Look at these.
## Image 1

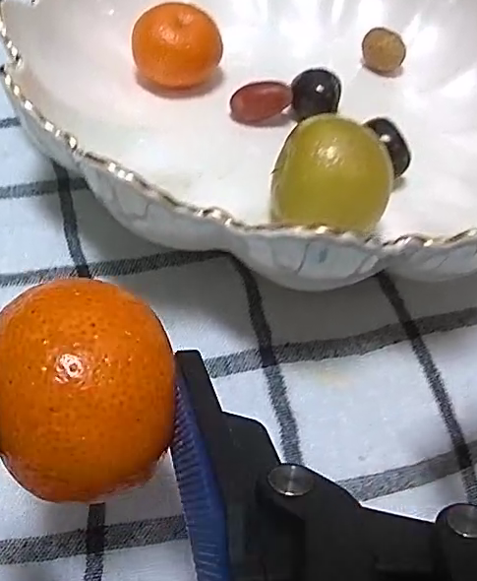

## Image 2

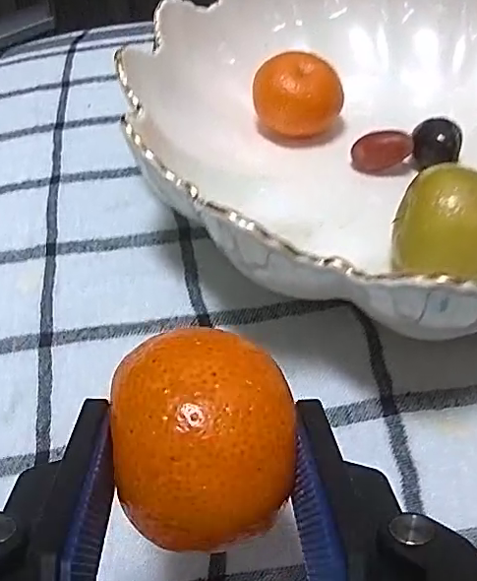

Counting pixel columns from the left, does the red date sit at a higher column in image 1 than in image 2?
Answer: no
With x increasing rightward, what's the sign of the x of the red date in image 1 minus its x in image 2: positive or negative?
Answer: negative
